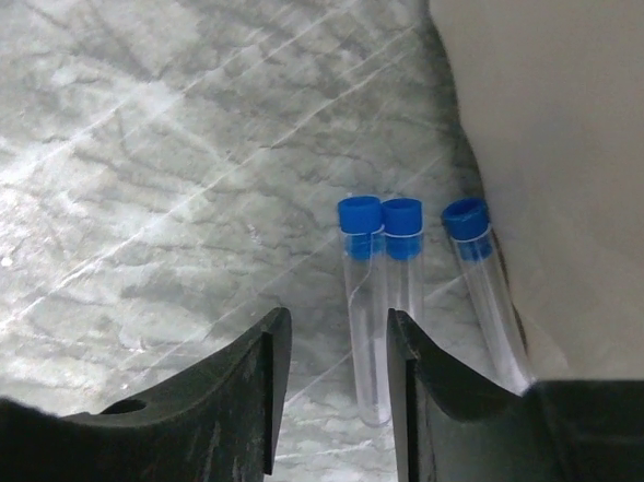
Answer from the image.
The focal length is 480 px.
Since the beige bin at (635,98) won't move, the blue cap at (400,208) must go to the right in the image to meet it.
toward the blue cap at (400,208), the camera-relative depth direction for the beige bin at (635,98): farther
